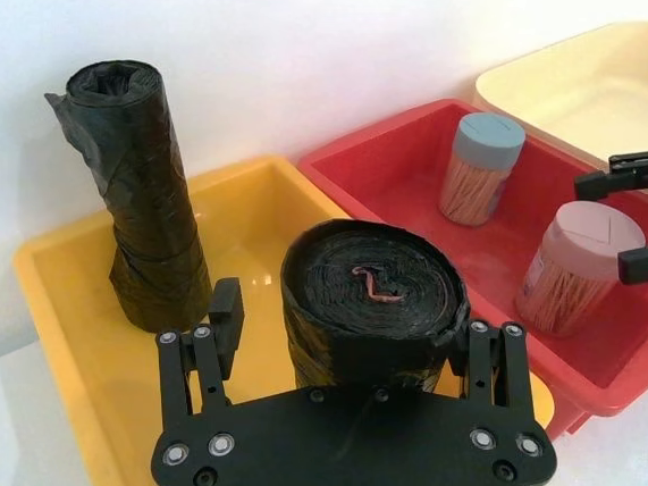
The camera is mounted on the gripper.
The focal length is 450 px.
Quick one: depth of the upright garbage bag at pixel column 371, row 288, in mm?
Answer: Depth: 134 millimetres.
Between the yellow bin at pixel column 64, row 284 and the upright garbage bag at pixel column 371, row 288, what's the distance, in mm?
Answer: It comes to 218 millimetres.
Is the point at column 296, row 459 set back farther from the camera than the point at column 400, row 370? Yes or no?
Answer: No.
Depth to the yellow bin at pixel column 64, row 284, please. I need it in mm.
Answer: About 268 millimetres.
